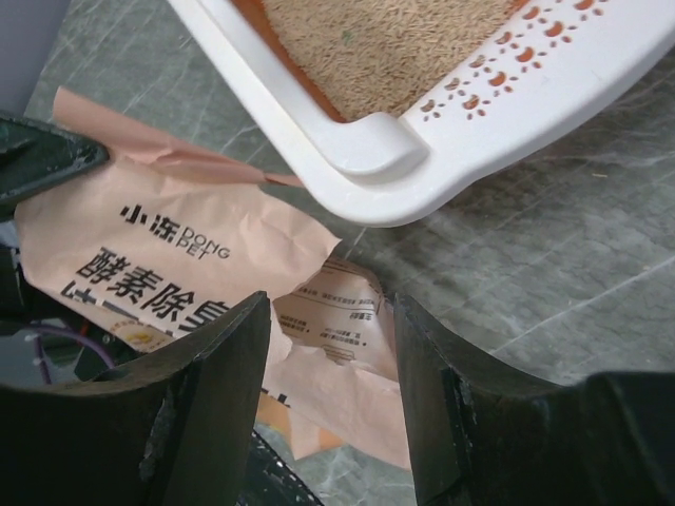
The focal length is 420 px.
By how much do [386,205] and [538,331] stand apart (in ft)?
0.508

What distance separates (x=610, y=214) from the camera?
10.74 inches

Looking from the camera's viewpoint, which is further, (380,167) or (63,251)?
(63,251)

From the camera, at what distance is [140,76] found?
462 millimetres

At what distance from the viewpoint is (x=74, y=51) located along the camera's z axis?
51.4cm

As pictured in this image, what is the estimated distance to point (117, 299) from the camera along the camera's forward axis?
23.3 centimetres

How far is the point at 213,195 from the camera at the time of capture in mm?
250

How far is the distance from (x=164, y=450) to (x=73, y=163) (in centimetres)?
21.7

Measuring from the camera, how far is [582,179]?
281 mm

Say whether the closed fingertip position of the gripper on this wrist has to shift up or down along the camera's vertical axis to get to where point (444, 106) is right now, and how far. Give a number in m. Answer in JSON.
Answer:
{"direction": "up", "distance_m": 0.092}

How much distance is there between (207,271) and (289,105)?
0.347ft

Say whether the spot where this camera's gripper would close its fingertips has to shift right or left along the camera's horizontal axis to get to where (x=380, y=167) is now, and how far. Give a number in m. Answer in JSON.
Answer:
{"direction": "right", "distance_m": 0.023}

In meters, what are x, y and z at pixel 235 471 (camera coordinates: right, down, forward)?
(-0.028, 0.057, 0.105)

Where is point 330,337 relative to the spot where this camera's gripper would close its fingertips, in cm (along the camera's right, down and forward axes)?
(-0.4, 3.4, 9.9)

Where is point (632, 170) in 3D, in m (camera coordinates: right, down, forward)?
(0.188, -0.053, 0.269)

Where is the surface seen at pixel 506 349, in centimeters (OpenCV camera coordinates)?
(11.5, 7.1, 29.6)

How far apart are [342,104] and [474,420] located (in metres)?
0.309

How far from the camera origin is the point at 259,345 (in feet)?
0.430

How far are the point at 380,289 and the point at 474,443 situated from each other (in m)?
0.217

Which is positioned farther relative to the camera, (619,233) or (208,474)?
(619,233)

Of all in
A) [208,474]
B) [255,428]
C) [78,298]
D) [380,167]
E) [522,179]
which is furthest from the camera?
[255,428]

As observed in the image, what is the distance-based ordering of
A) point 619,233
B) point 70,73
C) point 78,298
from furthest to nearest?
point 70,73, point 619,233, point 78,298

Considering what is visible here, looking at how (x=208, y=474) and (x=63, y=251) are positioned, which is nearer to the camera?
(x=208, y=474)

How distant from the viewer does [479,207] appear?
0.307m

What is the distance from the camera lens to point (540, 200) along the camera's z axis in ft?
0.953

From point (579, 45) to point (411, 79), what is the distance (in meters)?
0.145

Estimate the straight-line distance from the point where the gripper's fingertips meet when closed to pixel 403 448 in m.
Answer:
0.098
